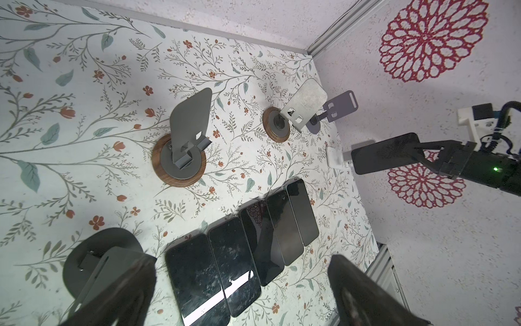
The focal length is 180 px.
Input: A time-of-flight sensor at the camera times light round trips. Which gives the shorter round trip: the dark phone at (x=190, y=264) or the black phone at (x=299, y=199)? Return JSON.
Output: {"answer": "the dark phone"}
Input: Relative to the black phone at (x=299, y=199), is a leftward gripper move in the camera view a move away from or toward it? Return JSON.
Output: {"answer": "away from"}
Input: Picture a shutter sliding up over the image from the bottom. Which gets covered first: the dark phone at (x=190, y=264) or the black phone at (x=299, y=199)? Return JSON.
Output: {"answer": "the dark phone"}
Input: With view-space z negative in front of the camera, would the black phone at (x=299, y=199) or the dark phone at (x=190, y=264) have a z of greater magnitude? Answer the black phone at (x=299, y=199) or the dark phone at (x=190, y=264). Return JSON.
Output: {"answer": "the black phone"}
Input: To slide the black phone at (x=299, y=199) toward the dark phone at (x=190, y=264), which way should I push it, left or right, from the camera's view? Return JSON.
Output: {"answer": "left"}
